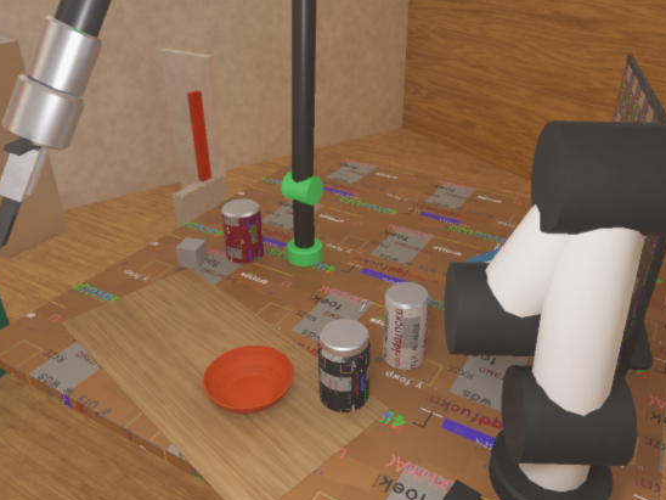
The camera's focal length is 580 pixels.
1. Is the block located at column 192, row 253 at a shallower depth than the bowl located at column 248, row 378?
nope
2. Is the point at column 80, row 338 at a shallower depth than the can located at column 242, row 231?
yep
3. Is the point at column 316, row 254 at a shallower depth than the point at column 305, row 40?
nope
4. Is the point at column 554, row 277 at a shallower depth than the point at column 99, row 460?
yep
